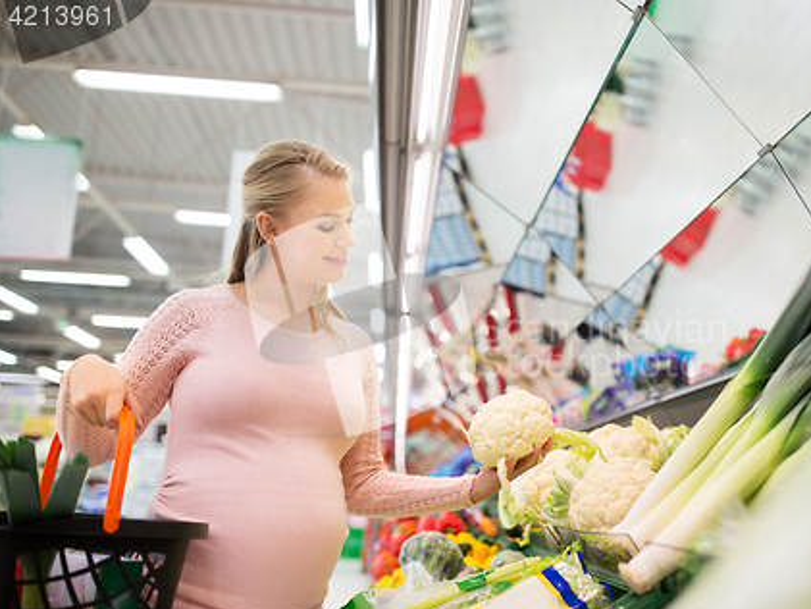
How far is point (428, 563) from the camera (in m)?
1.75
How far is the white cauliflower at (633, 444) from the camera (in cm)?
104.2
